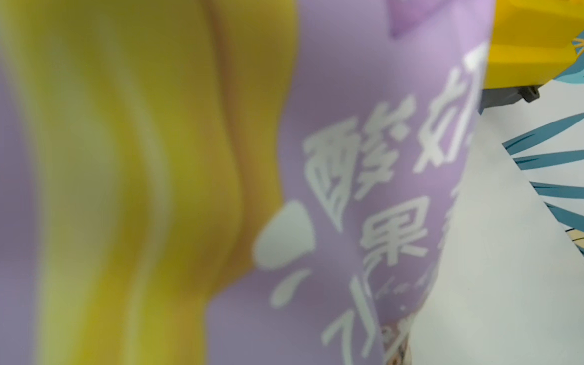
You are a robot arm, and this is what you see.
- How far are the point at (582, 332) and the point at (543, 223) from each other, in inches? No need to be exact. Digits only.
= 5
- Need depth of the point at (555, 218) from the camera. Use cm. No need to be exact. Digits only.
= 48
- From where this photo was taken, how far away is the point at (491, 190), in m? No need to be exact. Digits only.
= 0.41
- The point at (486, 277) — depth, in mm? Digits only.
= 350
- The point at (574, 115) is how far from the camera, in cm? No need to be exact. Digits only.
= 42
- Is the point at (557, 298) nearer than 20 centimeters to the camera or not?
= No.
